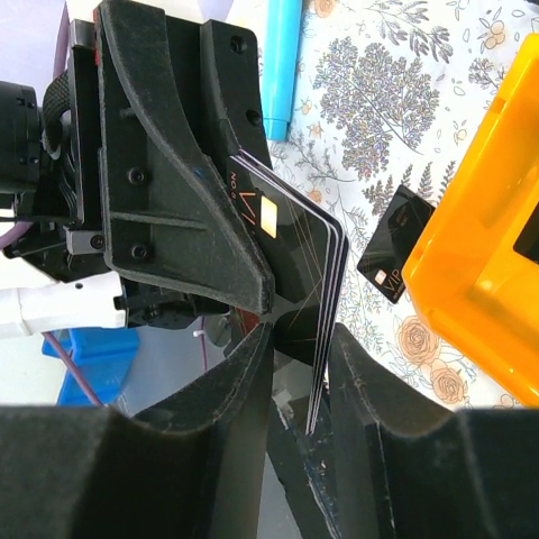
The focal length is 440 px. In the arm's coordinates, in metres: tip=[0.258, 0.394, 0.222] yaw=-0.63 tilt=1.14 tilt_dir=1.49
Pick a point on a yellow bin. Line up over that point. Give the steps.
Yellow bin: at (535, 266)
Where the gripper would land: (535, 310)
Error right in the image ~ 0.000 m
Error up in the image ~ 0.029 m
Image right, in the arm's axes = (cos(yaw), sin(yaw)) = (cos(-0.63), sin(-0.63)) = (0.808, -0.589)
Image up, in the arm's axes = (-sin(yaw), cos(yaw)) = (0.589, 0.808)
Move = error right * image right + error up * image up = 0.000 * (0.808, -0.589) + 0.029 * (0.589, 0.808) = (0.017, 0.023) m
New position = tip + move = (0.258, 0.394) + (0.017, 0.023) = (0.275, 0.417) m
Length of the move = sqrt(0.017**2 + 0.023**2) = 0.029 m
Lined up to begin with (within 0.02 m)? 0.029 >= 0.02, so no
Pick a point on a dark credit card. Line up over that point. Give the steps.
Dark credit card: at (402, 224)
Where the gripper would land: (535, 310)
Error right in the image ~ -0.104 m
Error up in the image ~ 0.066 m
Image right, in the arm's axes = (cos(yaw), sin(yaw)) = (cos(-0.63), sin(-0.63)) = (0.808, -0.589)
Image up, in the arm's axes = (-sin(yaw), cos(yaw)) = (0.589, 0.808)
Move = error right * image right + error up * image up = -0.104 * (0.808, -0.589) + 0.066 * (0.589, 0.808) = (-0.045, 0.115) m
New position = tip + move = (0.258, 0.394) + (-0.045, 0.115) = (0.213, 0.509) m
Length of the move = sqrt((-0.045)**2 + 0.115**2) = 0.123 m
Lined up to begin with (within 0.02 m)? 0.123 >= 0.02, so no
